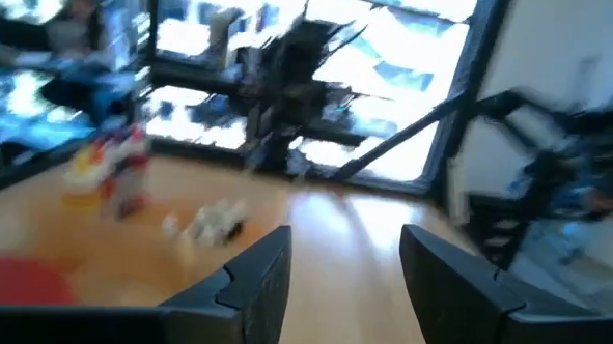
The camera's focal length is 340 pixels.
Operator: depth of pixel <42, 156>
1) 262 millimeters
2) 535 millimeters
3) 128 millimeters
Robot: 2
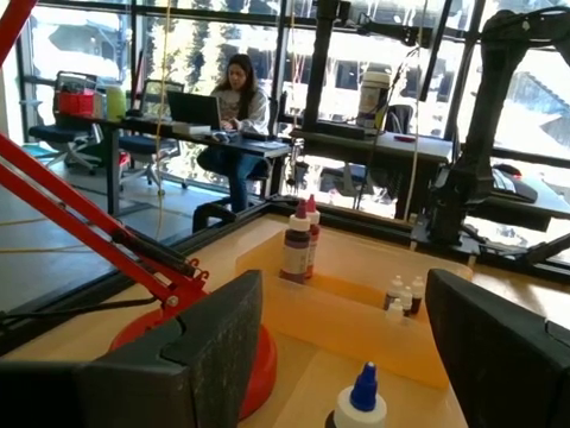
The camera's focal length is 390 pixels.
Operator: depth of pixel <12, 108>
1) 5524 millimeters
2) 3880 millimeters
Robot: 2
